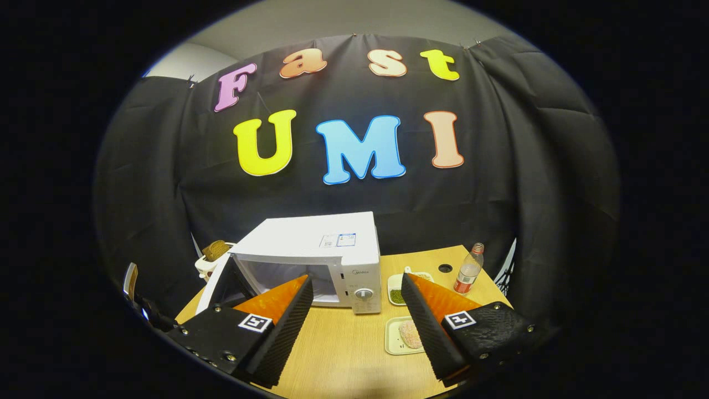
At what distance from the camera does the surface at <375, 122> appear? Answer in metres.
Approximately 0.651 metres
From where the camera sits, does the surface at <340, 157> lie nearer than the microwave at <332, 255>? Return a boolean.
False
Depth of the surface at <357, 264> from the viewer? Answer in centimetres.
Approximately 33.5 centimetres
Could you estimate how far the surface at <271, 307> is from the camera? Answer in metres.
Approximately 0.085 metres
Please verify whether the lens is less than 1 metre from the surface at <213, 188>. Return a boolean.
True
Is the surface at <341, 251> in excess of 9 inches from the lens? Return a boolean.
True
